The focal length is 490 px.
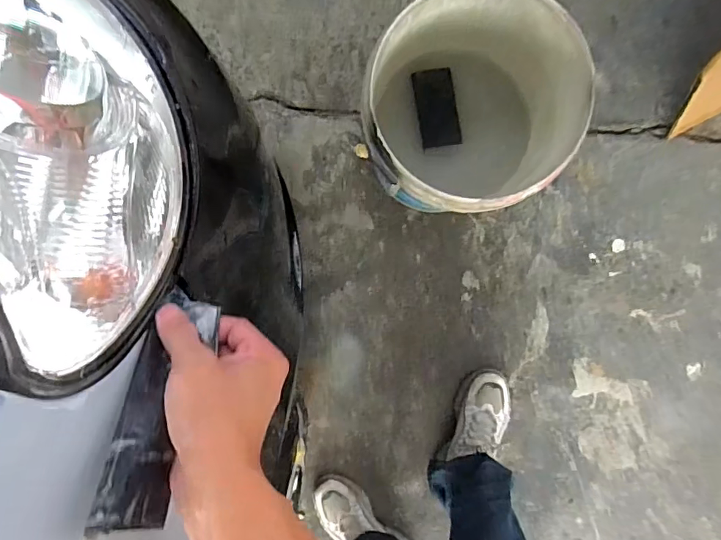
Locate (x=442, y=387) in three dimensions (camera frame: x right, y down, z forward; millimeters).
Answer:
(173, 250, 1053)

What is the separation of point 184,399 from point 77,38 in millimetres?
331

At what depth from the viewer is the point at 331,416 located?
1.05 meters

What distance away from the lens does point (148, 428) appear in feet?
0.90

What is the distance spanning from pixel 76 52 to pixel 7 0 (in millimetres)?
69

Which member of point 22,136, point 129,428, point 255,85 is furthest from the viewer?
point 255,85

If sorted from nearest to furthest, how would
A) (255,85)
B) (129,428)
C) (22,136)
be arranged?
(129,428) < (22,136) < (255,85)

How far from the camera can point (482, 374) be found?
1.01m

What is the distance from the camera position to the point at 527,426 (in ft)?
3.44

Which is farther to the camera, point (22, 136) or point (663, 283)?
point (663, 283)

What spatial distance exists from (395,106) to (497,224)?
1.145 feet

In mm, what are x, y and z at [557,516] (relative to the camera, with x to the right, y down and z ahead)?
(418, 527, 1069)

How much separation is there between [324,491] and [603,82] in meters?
1.02

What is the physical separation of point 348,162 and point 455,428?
60.2 cm

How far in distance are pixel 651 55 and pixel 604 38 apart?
95mm

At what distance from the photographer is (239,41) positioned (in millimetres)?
1013

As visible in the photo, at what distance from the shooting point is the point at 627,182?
1029 mm

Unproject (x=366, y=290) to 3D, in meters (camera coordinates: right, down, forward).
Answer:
(0.012, 0.043, 1.042)

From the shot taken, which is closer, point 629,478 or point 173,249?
point 173,249

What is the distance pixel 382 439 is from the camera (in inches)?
41.66

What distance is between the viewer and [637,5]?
992 mm

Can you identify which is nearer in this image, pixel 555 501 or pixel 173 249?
pixel 173 249

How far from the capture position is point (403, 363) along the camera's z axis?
1.05 meters
